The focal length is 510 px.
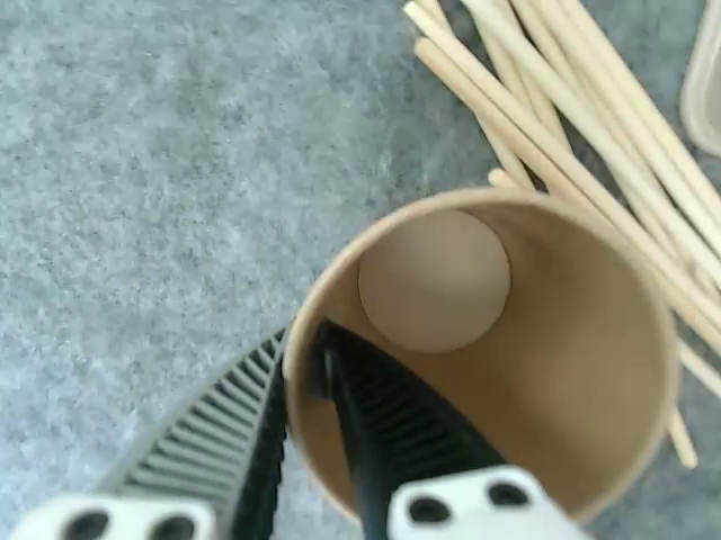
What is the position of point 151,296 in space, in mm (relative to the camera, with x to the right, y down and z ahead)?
(-73, 10, 188)

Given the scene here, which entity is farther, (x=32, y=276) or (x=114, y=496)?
(x=32, y=276)

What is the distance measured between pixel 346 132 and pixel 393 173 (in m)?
0.021

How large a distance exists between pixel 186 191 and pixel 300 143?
0.044 meters

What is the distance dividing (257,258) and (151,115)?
0.059 meters

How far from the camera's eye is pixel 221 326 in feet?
0.629

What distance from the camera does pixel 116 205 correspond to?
180 millimetres

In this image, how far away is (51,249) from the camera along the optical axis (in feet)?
0.602

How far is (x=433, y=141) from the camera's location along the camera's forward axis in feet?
0.561

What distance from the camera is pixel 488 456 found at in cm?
8.7

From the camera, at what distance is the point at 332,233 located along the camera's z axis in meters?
0.180

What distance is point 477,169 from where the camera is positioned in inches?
6.83

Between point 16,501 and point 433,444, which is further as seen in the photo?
point 16,501

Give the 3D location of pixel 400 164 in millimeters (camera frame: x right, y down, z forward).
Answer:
(17, -35, 173)

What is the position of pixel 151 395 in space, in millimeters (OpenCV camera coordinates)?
(-78, 50, 201)

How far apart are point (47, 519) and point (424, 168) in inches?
5.51

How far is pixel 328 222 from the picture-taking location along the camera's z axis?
0.179m

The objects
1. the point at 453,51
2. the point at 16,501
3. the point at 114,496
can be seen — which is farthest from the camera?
the point at 16,501

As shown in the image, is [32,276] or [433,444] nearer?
[433,444]

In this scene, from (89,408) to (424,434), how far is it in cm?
16.5

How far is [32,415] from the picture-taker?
206 mm

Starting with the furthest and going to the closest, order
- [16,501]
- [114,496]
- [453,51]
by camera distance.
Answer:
[16,501] > [453,51] > [114,496]

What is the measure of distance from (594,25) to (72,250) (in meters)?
0.186
